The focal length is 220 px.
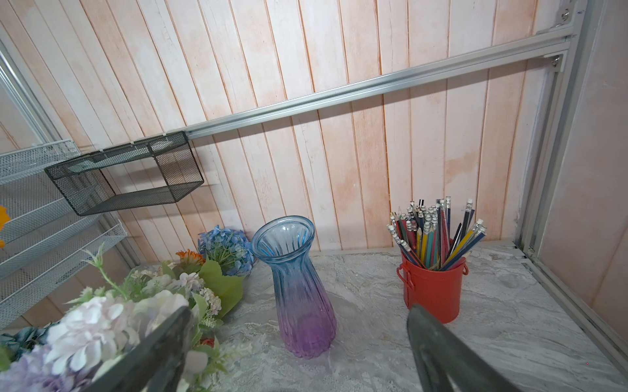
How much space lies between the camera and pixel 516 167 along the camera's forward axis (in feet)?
1.505

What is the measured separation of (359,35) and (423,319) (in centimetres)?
48.2

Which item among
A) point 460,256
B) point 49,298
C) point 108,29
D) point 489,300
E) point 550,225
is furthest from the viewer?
point 49,298

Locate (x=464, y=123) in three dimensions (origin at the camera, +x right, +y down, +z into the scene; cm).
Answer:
(34.1, -13.1, 44.7)

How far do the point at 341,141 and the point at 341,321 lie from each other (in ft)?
1.181

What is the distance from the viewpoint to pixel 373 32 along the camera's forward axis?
417mm

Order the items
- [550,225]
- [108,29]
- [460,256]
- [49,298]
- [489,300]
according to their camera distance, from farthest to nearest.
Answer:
[49,298] → [108,29] → [550,225] → [489,300] → [460,256]

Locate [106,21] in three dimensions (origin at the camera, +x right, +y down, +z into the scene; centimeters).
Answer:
(-44.5, -37.2, 50.7)

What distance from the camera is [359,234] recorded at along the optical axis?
601 mm

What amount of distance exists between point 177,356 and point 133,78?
682 mm

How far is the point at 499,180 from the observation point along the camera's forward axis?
1.557ft

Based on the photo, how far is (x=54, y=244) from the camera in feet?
1.916

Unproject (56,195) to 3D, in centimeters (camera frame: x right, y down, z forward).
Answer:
(-64.9, 0.8, 58.7)

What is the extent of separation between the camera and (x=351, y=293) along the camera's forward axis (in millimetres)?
476

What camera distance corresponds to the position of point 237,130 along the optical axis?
0.557 metres

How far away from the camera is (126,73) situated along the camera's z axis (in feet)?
1.802

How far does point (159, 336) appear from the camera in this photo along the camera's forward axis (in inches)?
2.88

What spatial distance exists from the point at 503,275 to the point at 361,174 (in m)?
0.331

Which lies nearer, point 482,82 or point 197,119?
point 482,82

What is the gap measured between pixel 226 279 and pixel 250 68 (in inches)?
18.50

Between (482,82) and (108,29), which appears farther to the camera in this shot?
(108,29)

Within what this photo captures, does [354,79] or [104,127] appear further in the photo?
[104,127]

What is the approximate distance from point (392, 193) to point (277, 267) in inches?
14.20
